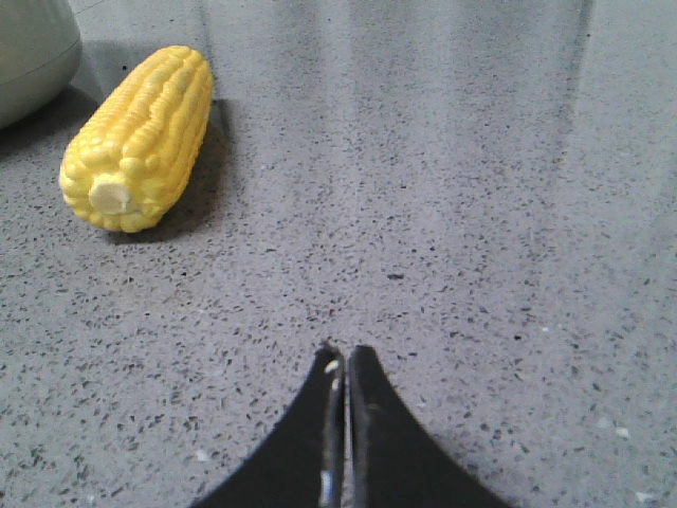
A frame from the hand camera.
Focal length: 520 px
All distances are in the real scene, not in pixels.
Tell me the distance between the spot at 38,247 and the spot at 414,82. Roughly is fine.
0.25 m
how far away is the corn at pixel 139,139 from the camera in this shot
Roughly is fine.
0.21 m
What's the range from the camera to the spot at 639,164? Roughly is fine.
0.25 m
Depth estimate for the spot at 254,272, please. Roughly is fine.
0.21 m
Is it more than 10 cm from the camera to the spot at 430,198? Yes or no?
yes
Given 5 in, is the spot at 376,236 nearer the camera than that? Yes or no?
no
